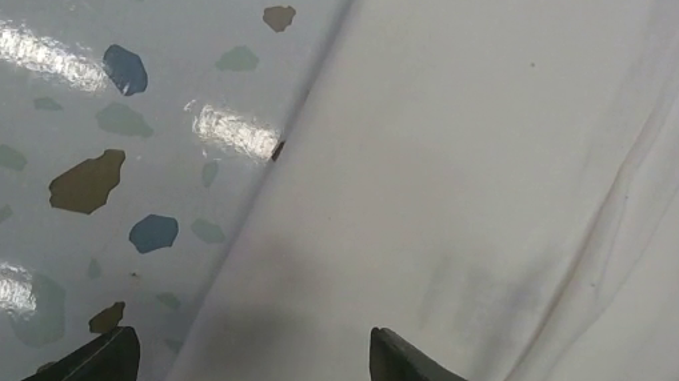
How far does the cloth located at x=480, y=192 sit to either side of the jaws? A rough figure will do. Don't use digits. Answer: eighty-five millimetres right
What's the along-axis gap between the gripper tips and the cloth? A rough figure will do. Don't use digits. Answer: sixty-nine millimetres
